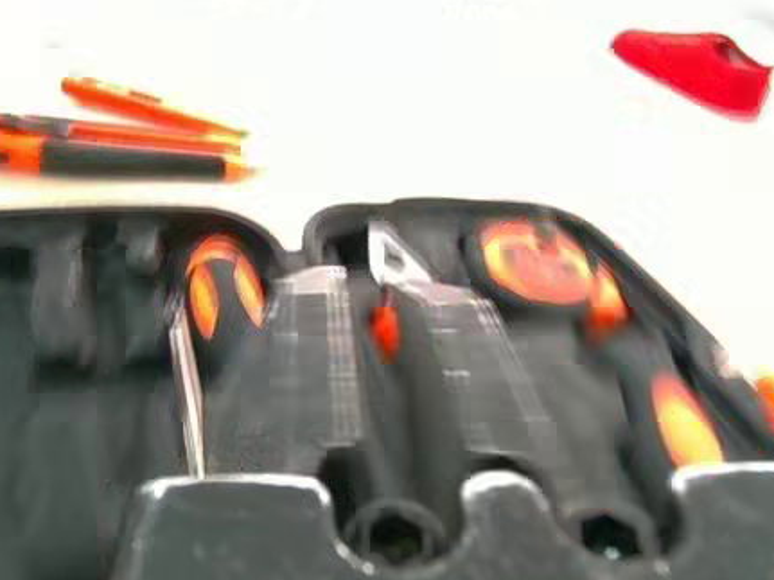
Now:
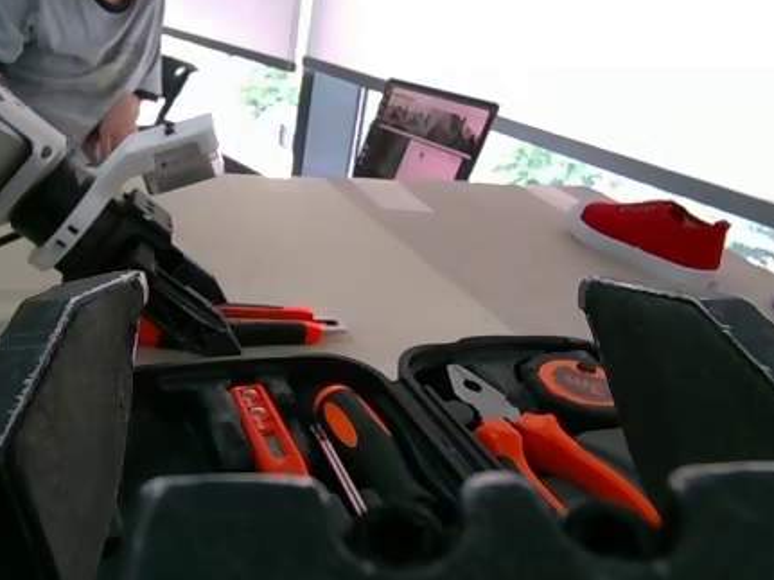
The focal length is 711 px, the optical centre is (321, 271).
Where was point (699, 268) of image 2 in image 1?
[737, 118]
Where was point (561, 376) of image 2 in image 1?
[511, 255]
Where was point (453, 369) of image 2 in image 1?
[376, 238]
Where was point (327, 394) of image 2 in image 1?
[199, 264]
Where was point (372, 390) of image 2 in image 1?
[263, 260]
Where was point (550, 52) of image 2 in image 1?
out of view
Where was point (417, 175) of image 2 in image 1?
out of view
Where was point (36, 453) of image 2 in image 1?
on the gripper
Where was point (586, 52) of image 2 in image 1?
out of view
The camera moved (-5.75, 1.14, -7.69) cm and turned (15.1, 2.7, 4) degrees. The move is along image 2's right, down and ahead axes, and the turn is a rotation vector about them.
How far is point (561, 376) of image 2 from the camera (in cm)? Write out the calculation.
In image 1: (511, 255)
Lens distortion: small
Without the rotation = (511, 255) rotated by (-15.1, -2.7, -4) degrees = (485, 432)
Disparity in x = 485 - 561 = -76 px
Pixels from centre = 485 - 321 = 164 px
Depth = (focal length * move right - pixels from centre * move ahead) / disparity = (711 * (-5.75) - 164 * (-7.69)) / (-76) = (-4088.25 - (-1261.16)) / (-76) = -2827.09 / (-76) = 37.2 cm
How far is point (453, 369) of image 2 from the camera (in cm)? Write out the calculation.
In image 1: (376, 238)
Lens distortion: small
Without the rotation = (376, 238) rotated by (-15.1, -2.7, -4) degrees = (347, 425)
Disparity in x = 347 - 453 = -106 px
Pixels from centre = 347 - 321 = 26 px
Depth = (focal length * move right - pixels from centre * move ahead) / disparity = (711 * (-5.75) - 26 * (-7.69)) / (-106) = (-4088.25 - (-199.94)) / (-106) = -3888.31 / (-106) = 36.7 cm
